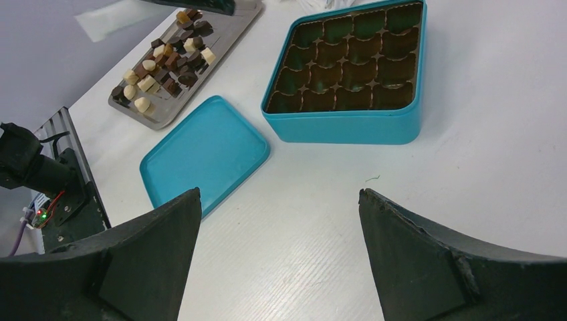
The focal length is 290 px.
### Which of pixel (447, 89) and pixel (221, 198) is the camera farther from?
pixel (221, 198)

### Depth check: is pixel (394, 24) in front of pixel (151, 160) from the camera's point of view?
yes

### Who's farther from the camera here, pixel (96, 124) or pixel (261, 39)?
pixel (96, 124)

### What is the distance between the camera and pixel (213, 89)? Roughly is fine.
53 cm

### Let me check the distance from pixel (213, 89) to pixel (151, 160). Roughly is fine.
17 cm

